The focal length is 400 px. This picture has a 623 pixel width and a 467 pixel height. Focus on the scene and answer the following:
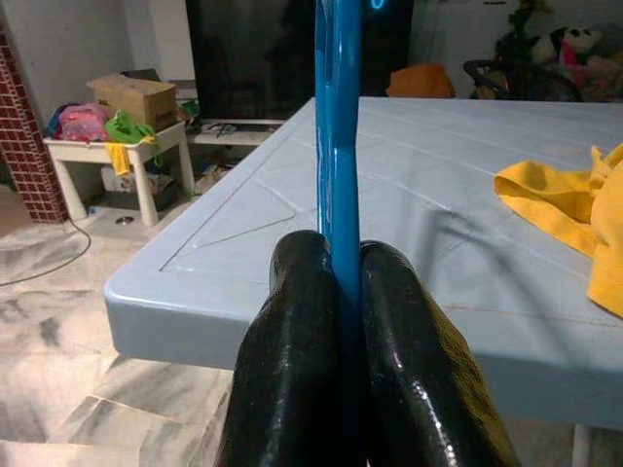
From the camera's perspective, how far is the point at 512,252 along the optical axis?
27.0 cm

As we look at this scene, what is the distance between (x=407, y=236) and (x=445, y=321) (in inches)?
8.90

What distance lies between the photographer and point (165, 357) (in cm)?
22.1

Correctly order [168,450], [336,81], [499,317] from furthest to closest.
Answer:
[168,450] > [499,317] > [336,81]

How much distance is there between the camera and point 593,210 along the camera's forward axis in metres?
0.271

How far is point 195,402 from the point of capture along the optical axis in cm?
102.6

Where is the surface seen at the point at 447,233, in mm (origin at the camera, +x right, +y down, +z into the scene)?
(100, 1, 293)

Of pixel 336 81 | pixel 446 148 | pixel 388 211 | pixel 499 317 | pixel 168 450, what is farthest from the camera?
pixel 168 450

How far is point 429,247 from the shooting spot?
0.901 ft

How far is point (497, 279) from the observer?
240 millimetres

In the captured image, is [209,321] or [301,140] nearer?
[209,321]

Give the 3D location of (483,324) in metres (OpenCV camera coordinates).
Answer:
(0.088, 0.048, 0.203)

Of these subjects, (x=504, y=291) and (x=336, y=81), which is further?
(x=504, y=291)

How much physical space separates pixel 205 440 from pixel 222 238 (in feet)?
2.753

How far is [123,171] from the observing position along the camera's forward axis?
175.9 cm

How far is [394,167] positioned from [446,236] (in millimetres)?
166

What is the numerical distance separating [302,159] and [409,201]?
6.30 inches

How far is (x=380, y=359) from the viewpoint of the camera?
6.2 cm

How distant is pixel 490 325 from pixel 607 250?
107 millimetres

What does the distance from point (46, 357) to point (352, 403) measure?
1.414 m

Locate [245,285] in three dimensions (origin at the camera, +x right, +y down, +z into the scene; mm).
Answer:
(-39, 31, 229)

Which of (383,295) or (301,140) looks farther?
(301,140)

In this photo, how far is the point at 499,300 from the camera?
0.728ft
